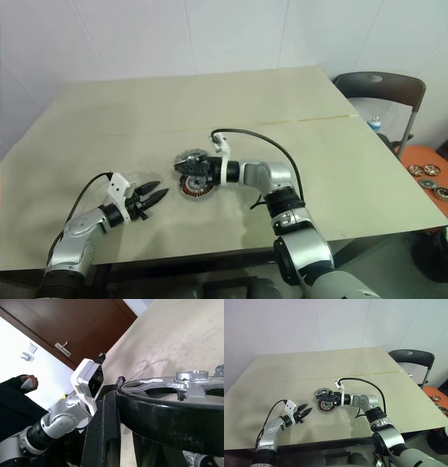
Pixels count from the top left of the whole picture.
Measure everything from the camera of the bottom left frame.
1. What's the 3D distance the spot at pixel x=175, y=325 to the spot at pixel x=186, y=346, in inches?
Around 4.7 inches
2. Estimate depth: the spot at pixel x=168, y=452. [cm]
Around 6.1 centimetres
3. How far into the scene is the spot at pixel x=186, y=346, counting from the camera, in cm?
Around 28.1 centimetres
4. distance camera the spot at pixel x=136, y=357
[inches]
Around 17.3 inches
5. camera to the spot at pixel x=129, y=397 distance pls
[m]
Around 0.066 metres
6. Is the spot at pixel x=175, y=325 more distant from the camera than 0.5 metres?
No
